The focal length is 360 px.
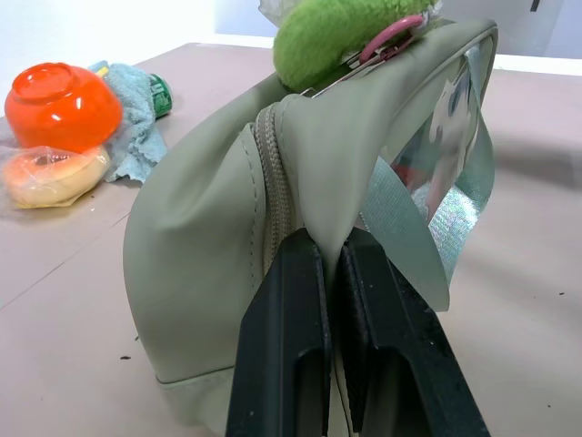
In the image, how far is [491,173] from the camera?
21.4 centimetres

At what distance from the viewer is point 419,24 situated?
0.11 m

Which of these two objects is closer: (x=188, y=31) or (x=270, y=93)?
(x=270, y=93)

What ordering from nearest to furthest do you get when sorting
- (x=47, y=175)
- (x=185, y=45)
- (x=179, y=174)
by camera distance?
(x=179, y=174) < (x=47, y=175) < (x=185, y=45)

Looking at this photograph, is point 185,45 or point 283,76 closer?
point 283,76

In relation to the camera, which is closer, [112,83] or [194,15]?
[112,83]

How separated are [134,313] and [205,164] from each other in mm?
50

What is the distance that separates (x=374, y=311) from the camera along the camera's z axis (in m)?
0.06

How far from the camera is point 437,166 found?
17.7 centimetres

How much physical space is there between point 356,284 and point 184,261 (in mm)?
54

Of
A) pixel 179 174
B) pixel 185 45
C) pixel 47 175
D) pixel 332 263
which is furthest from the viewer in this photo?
pixel 185 45

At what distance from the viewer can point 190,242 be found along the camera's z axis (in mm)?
100

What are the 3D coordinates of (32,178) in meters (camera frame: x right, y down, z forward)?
(-0.229, -0.035, 0.314)

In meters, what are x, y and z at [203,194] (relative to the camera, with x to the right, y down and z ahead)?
(-0.025, -0.007, 0.100)

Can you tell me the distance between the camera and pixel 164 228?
0.322 feet

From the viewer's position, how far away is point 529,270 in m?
0.24

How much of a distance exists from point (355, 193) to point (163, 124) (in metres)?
0.43

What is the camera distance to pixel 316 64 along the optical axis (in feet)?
0.38

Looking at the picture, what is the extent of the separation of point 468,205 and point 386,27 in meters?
0.13

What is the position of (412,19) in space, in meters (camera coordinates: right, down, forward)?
(0.037, -0.062, 0.110)

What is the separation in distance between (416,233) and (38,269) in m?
0.28

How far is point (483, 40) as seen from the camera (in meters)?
0.15
